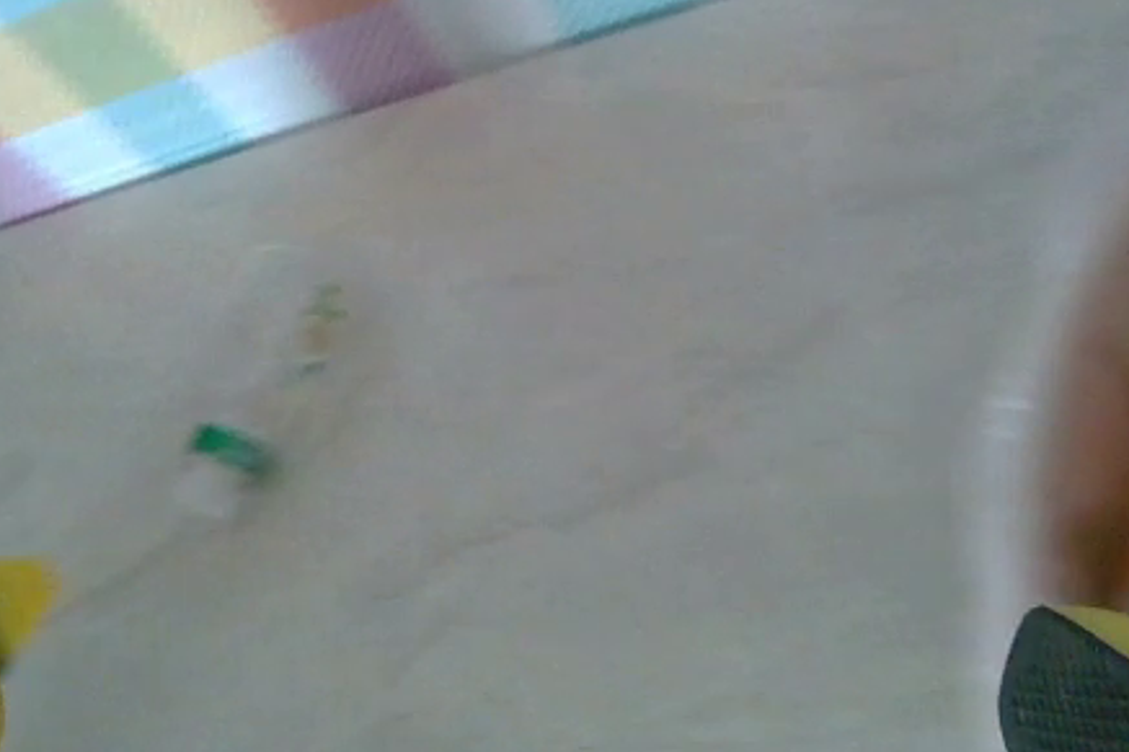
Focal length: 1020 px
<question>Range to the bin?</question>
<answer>approx. 161mm</answer>
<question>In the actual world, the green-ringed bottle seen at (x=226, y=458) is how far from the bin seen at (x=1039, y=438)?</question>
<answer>approx. 483mm</answer>
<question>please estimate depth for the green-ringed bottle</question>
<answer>approx. 576mm</answer>
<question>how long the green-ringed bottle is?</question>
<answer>approx. 184mm</answer>
